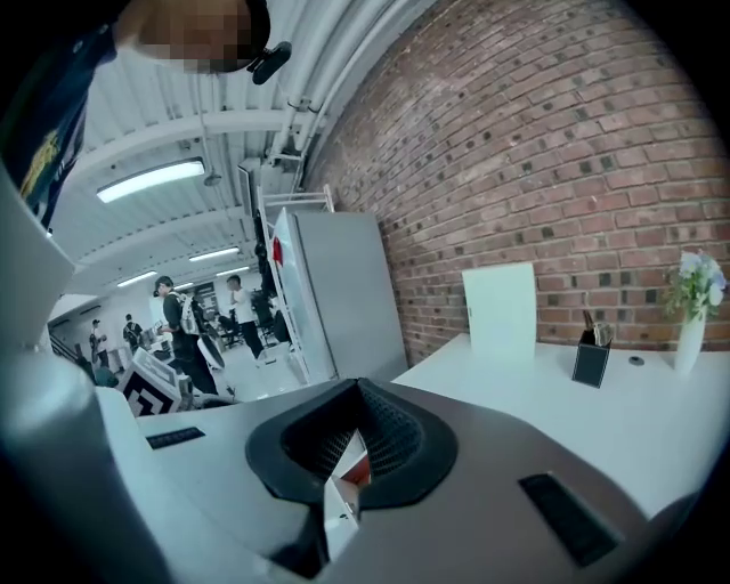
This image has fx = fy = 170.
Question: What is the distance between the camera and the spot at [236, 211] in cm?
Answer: Its depth is about 238 centimeters.

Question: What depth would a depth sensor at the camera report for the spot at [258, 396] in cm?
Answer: That's 160 centimeters.

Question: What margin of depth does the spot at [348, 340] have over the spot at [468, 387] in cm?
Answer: The spot at [348, 340] sits 43 centimeters further back.

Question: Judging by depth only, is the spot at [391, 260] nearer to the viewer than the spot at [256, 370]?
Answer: Yes.

